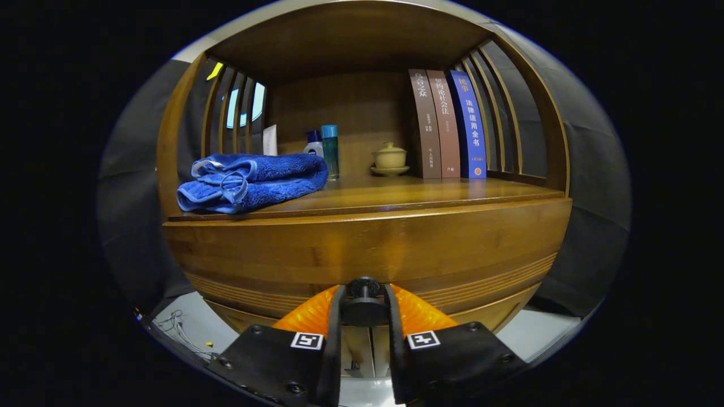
- The spot at pixel (405, 97) is how far from the camera? (in inches) Digits only.
= 15.4
- The spot at pixel (348, 162) is how far from the camera? (in inches) Digits only.
= 18.3
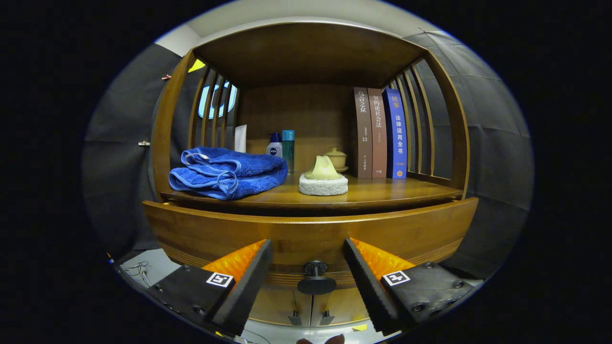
- The spot at pixel (344, 166) is how far from the camera? (in inches) Digits only.
= 17.5
- The worktop at pixel (382, 193) is how far from the camera? (in inches) Digits only.
= 8.5
